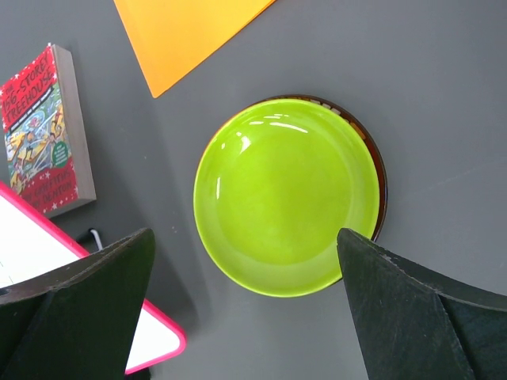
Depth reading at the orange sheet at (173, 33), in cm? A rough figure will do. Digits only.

32

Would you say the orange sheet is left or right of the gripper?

left

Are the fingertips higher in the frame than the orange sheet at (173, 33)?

no

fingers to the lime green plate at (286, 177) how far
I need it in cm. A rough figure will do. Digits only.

11

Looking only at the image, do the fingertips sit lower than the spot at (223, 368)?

no

